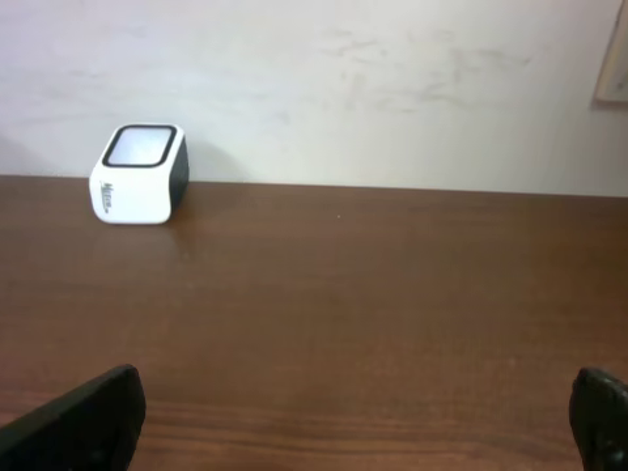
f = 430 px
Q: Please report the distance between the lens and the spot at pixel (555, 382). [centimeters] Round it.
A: 31cm.
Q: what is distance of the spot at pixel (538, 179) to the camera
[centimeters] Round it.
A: 60cm.
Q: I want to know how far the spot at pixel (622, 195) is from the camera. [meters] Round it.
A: 0.60m.
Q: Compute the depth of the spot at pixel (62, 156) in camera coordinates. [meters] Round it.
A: 0.65m.
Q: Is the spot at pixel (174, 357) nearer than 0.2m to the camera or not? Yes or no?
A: No.
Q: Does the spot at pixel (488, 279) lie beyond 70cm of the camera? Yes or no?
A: No.
